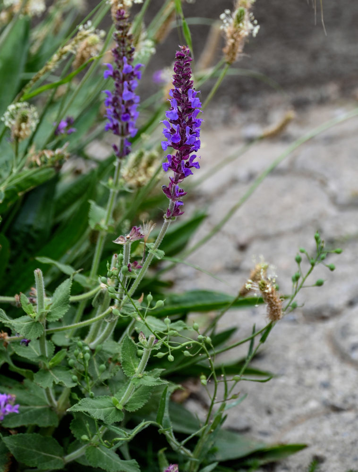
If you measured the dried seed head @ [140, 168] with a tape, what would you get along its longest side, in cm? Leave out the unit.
3

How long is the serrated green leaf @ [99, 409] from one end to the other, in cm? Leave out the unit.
3

